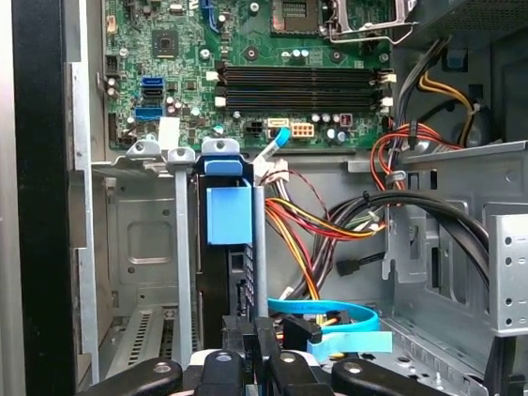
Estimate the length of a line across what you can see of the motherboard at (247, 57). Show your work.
Actual size ~ 24.0 cm
Edges: (105, 57), (389, 57)
Size in the image = 389 - 105 = 284 px
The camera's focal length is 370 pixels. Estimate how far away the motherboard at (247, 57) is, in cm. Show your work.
Distance from the camera = focal length * actual size / size in the image = 370 * 24.0 / 284 = 31.3 cm
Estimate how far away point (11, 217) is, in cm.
30.9
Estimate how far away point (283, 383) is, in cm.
10.0
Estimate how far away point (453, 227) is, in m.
0.238
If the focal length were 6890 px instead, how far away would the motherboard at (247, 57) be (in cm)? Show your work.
Distance from the camera = focal length * actual size / size in the image = 6890 * 24.0 / 284 = 582.3 cm
